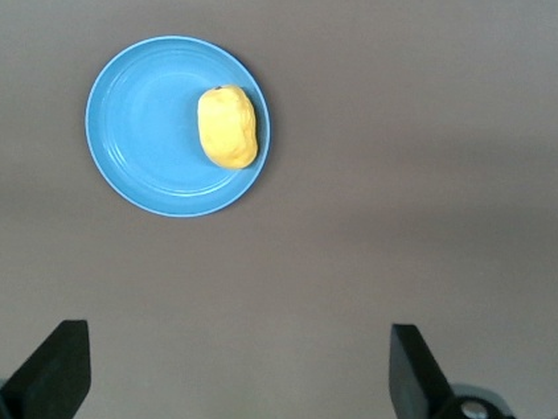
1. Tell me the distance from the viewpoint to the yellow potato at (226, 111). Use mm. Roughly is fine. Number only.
515
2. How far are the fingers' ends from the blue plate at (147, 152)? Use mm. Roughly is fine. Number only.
433
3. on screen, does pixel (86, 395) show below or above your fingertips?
below
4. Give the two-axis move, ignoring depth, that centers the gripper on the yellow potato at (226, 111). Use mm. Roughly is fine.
left by 38, up by 54
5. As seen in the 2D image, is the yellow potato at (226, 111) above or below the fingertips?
above
